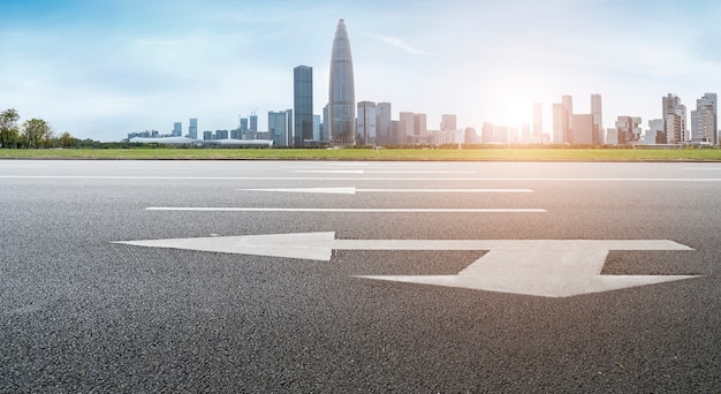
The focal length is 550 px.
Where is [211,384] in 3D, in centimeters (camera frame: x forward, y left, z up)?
(239, 65, -82)

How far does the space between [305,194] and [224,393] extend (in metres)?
7.30

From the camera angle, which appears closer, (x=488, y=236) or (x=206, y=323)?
(x=206, y=323)

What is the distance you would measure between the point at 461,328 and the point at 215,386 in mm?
1362

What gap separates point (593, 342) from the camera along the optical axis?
9.31ft

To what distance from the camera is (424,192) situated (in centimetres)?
991

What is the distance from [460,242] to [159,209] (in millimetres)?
4423

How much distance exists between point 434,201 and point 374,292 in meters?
5.18

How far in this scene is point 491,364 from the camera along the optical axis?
258 cm

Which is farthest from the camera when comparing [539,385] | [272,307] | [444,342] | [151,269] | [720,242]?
[720,242]

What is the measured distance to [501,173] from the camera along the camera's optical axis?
1514cm

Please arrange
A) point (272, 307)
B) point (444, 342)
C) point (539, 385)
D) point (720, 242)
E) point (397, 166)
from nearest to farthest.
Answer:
point (539, 385) → point (444, 342) → point (272, 307) → point (720, 242) → point (397, 166)

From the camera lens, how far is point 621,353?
2.71 metres

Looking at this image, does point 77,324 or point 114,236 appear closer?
point 77,324

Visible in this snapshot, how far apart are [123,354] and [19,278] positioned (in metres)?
1.98

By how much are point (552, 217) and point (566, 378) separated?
4.95 m

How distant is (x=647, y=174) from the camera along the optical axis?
1478cm

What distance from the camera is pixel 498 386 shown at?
237 centimetres

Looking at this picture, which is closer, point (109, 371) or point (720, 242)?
point (109, 371)

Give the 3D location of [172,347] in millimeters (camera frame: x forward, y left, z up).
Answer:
(2783, 961, -767)

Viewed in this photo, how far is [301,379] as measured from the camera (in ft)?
7.98

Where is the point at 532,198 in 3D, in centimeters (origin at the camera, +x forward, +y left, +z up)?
(904, -285, -3)

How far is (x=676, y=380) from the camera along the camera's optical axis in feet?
7.95
